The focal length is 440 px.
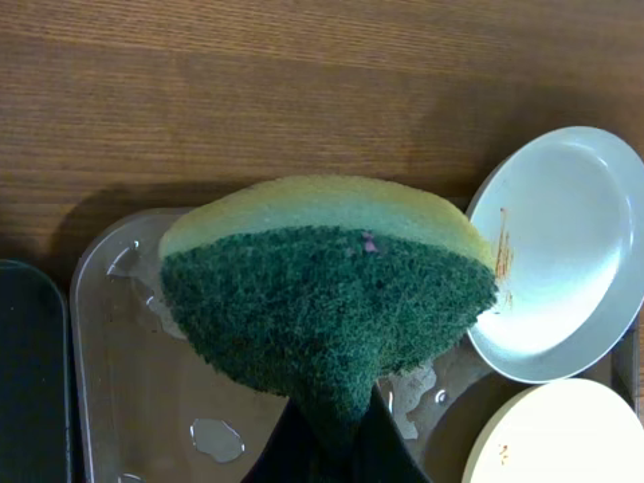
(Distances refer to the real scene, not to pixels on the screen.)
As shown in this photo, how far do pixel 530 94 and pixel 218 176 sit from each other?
246mm

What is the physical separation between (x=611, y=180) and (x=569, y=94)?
0.077m

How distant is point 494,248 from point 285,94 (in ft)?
0.588

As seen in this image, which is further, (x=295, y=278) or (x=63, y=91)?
(x=63, y=91)

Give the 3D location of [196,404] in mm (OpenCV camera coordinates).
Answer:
(-76, 99, 266)

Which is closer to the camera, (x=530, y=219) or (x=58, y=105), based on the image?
(x=58, y=105)

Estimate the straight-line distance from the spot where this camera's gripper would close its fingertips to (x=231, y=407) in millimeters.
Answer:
199

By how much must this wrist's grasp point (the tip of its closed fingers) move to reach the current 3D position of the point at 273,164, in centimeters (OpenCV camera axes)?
(-3.4, -8.2, 17.9)

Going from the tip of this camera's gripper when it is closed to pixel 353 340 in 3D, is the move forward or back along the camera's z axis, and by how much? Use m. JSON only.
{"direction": "back", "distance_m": 0.023}

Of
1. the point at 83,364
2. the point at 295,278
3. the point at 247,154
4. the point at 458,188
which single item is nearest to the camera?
the point at 295,278

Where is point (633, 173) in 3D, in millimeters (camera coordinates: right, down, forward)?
(240, -52, 322)

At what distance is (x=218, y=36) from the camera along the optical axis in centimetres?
26.3

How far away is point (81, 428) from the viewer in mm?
237

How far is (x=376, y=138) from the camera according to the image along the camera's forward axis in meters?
0.294

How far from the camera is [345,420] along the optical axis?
72 mm

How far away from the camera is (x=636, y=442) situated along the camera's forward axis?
0.357m

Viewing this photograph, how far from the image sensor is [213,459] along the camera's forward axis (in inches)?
10.62

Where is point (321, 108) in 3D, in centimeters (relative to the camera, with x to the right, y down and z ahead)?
(0.0, -8.6, 28.2)

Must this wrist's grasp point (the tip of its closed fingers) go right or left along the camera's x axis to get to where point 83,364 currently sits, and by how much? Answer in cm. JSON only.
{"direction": "left", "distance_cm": 13.1}

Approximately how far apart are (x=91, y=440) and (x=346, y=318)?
0.236m

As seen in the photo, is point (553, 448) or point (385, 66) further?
point (553, 448)

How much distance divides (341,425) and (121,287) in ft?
0.700

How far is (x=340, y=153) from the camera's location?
0.942ft

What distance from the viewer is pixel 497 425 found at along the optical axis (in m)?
0.315

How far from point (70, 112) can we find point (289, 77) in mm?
126

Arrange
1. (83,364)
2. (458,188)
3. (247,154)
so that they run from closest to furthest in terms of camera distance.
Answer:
(83,364) < (247,154) < (458,188)

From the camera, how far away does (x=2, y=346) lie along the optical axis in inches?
9.27
